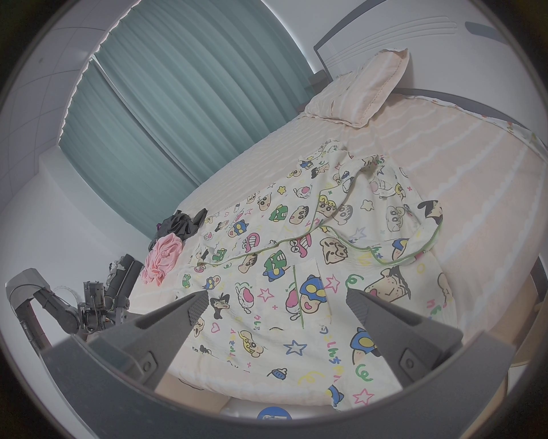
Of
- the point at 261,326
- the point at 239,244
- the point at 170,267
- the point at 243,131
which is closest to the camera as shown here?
the point at 261,326

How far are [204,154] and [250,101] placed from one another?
0.745 meters

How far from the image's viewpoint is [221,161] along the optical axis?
1.548m

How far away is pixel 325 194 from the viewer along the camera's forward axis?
0.269 m

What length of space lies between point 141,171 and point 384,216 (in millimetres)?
2311

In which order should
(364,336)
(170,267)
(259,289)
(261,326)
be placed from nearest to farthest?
(364,336) → (261,326) → (259,289) → (170,267)

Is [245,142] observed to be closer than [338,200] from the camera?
No

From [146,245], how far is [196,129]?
199.7cm

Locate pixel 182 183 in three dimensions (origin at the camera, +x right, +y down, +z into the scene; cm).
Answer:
(-112.8, -44.9, 163.2)

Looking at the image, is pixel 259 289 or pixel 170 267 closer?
pixel 259 289

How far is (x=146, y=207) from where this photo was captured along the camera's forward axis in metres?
1.736

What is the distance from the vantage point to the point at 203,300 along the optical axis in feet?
0.275

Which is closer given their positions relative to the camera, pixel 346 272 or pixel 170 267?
pixel 346 272

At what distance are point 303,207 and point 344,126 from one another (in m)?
0.409

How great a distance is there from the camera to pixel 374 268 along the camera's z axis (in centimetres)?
13.5

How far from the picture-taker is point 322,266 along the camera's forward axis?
0.193m

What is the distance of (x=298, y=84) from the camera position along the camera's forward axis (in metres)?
1.176

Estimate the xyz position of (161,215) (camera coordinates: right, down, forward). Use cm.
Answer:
(-165.0, -5.7, 185.2)

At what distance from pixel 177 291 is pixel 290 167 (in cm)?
52.3

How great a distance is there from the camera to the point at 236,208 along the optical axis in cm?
48.1

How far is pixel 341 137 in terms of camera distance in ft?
1.340

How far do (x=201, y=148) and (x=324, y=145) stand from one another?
4.903 feet

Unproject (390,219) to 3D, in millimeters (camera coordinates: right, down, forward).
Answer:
(166, -1, 175)
